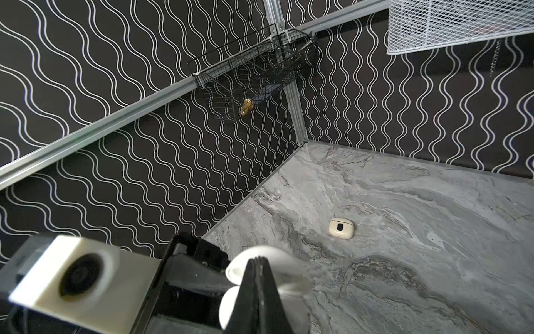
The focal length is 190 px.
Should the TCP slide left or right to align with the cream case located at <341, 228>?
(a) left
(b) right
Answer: b
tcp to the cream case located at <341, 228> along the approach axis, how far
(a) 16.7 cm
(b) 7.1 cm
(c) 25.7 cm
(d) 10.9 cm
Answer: c
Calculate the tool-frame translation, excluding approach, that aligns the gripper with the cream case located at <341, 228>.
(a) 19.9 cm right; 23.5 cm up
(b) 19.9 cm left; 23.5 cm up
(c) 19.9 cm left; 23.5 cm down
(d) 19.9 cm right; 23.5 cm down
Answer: d
